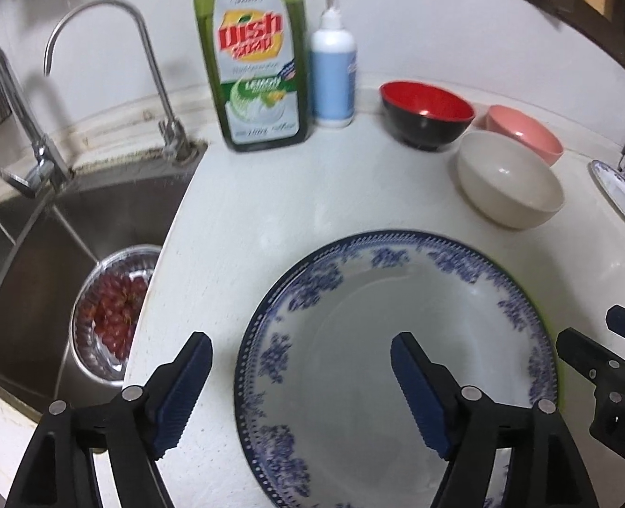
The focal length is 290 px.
<question>Camera-to-point [429, 84] range, in centimetres?</question>
<answer>30.2 cm</answer>
<question>I'd like the distance from the camera to the large blue-and-white plate at pixel [380, 331]. I need it in centimetres.</question>
<answer>16.9 cm</answer>
<question>Locate the white pump bottle and estimate the distance from the camera (centimetres).</question>
<answer>[333, 69], 26.8 cm</answer>
<question>Find the pink bowl and give the pixel.</question>
<answer>[525, 132]</answer>
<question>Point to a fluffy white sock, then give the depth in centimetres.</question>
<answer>no fluffy white sock in this image</answer>
